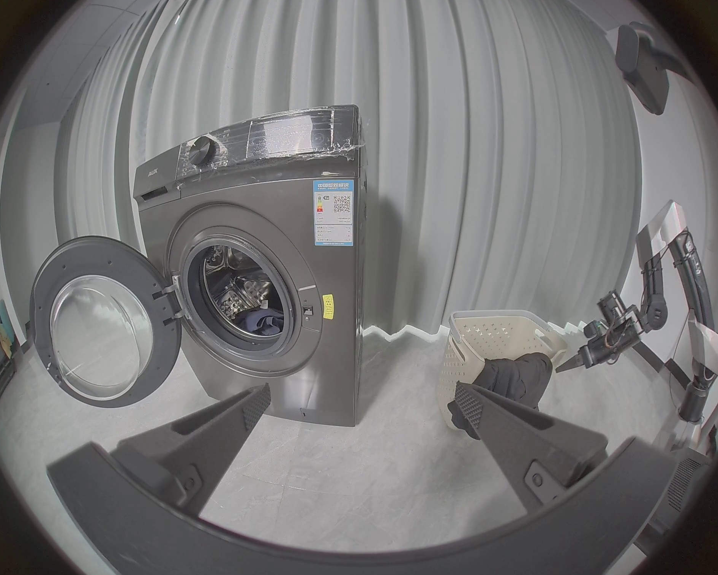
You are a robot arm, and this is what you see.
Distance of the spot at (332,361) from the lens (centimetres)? 45.2 cm.
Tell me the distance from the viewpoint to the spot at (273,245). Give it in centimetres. 35.8 cm.
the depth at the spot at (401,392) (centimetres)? 73.6 cm.
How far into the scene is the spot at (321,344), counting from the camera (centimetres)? 43.3 cm.
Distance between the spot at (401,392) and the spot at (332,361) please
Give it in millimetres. 447 mm.
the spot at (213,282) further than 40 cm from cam Yes.
